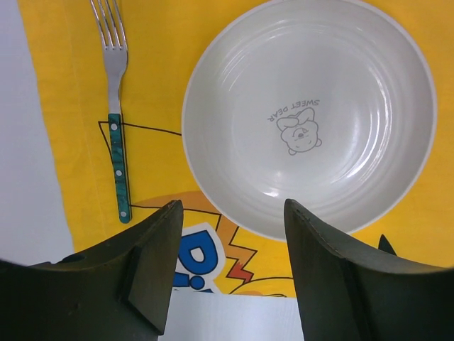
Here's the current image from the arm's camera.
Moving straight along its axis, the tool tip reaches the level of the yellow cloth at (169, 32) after sixteen centimetres.
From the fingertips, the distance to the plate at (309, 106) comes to thirteen centimetres.
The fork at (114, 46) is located twenty centimetres from the end effector's fingertips.
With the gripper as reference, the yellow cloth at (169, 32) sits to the left.
